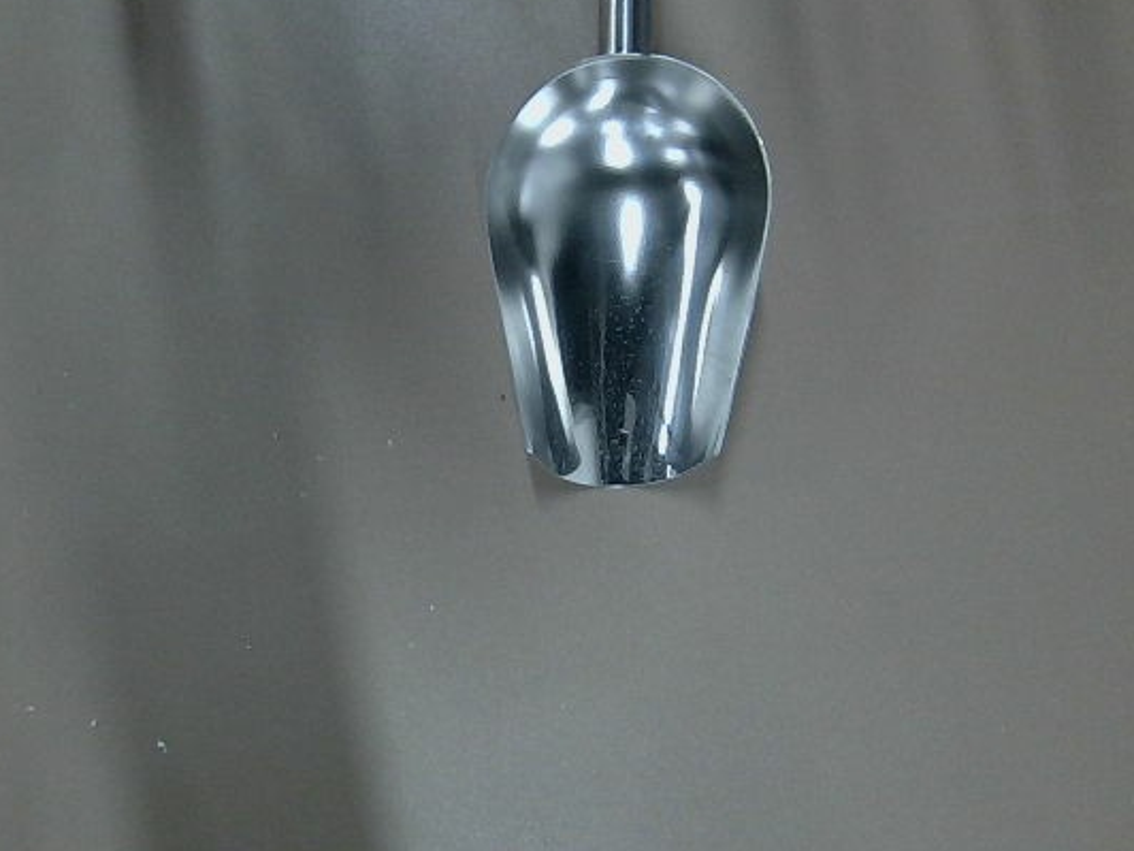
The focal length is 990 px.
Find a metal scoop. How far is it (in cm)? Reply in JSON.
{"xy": [629, 173], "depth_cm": 33.3}
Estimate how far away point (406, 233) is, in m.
0.370
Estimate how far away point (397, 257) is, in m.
0.370
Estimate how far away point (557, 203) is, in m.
0.337
